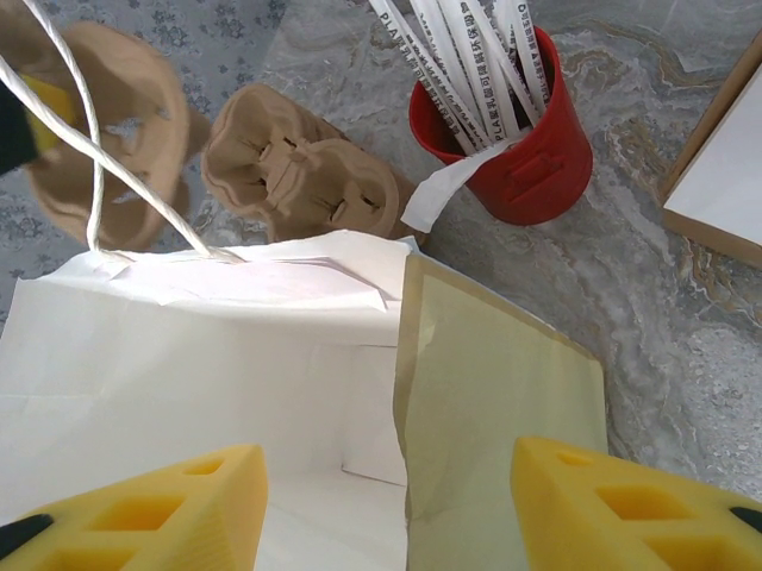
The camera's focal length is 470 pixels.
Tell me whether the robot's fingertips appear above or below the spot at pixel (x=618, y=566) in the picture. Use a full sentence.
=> In the picture, the robot's fingertips are above the spot at pixel (x=618, y=566).
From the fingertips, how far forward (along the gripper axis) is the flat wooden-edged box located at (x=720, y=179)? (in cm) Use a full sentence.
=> Only counting the approach direction, the flat wooden-edged box located at (x=720, y=179) is forward of the fingertip plane by 18.4 cm.
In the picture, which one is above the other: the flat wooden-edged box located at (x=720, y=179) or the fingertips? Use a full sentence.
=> In the picture, the flat wooden-edged box located at (x=720, y=179) is above the fingertips.
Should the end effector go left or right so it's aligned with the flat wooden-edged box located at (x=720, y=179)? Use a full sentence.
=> Compared with the jaws, the flat wooden-edged box located at (x=720, y=179) is off to the right.
